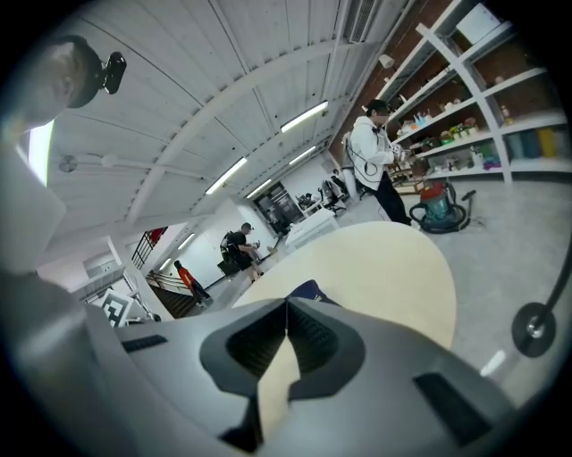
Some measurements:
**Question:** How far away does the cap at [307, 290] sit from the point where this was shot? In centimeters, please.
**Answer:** Maybe 34.4 centimeters.

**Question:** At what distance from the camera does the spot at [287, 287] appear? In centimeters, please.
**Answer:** Roughly 58.8 centimeters.

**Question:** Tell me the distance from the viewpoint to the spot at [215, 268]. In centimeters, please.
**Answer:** Estimated at 499.7 centimeters.

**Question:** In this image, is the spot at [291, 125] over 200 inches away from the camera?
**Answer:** no

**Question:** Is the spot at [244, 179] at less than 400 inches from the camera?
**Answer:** yes

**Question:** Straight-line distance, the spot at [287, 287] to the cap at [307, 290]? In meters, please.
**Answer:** They're about 0.269 meters apart.

